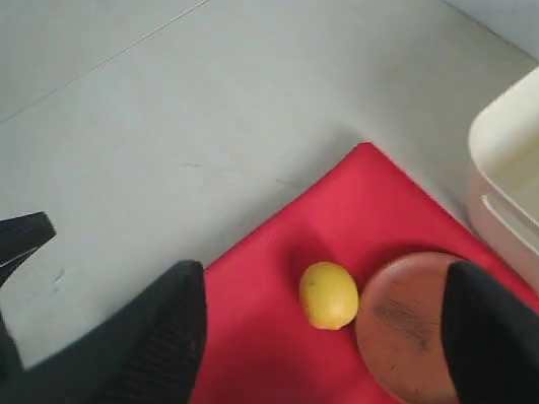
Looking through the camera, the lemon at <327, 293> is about forty-seven centimetres away.
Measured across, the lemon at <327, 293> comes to six centimetres.
